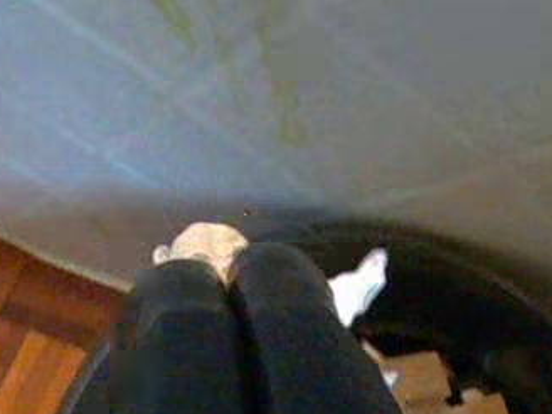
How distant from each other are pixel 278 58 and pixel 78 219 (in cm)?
28.8

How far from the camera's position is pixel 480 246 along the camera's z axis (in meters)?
0.330

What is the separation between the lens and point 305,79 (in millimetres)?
259

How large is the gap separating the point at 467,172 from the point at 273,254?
0.207m

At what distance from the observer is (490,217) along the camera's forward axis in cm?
30.5

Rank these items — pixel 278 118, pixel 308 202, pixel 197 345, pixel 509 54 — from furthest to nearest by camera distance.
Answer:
1. pixel 308 202
2. pixel 278 118
3. pixel 509 54
4. pixel 197 345

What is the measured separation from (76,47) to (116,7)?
0.042 m

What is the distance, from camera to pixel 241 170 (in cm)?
33.7

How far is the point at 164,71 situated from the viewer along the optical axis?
283 mm

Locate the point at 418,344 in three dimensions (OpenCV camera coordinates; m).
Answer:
(0.082, 0.080, 0.398)

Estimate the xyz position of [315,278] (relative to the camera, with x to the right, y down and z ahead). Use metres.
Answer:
(0.005, 0.009, 0.083)

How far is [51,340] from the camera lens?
65.1 cm

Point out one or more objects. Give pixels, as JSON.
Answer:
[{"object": "small pale scrap", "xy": [202, 241]}]

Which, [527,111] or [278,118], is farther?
[278,118]

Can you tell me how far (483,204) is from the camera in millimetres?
297

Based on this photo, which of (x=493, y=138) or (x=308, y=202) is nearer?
(x=493, y=138)

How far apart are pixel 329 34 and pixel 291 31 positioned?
1.3 centimetres

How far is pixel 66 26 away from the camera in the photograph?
0.277 m
